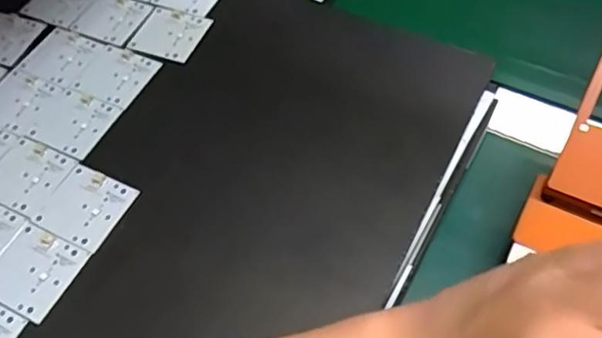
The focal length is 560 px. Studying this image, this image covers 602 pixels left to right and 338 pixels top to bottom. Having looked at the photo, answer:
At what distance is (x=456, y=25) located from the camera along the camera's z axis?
28.46 inches

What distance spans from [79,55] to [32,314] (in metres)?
0.182

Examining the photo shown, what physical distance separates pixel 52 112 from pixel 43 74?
35 millimetres

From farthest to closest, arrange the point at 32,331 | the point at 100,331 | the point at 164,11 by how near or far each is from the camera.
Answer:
the point at 164,11, the point at 100,331, the point at 32,331

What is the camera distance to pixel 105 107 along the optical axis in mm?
363

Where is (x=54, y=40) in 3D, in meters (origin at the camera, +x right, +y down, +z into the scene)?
(-0.174, -0.091, 0.395)

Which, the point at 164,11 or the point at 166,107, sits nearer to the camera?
the point at 166,107

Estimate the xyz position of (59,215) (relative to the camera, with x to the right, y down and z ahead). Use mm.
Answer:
(-139, 27, 321)

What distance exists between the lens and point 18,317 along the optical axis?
0.290 m

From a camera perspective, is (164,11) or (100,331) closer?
(100,331)

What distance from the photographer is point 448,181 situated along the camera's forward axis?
0.332m

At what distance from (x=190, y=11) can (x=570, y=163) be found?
271 mm

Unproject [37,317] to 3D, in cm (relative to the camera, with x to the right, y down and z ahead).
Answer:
(-13.7, 7.7, 29.2)

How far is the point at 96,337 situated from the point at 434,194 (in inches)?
8.39

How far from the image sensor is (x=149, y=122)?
1.190 feet

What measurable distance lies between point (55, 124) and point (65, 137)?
13 mm

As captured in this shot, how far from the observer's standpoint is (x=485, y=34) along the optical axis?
73.5 cm

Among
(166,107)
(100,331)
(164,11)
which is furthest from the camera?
(164,11)

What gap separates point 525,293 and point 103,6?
0.349 m

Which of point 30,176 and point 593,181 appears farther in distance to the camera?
point 30,176

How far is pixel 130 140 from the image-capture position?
1.169ft

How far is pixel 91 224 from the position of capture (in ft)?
1.038

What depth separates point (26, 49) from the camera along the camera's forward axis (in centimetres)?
39.5
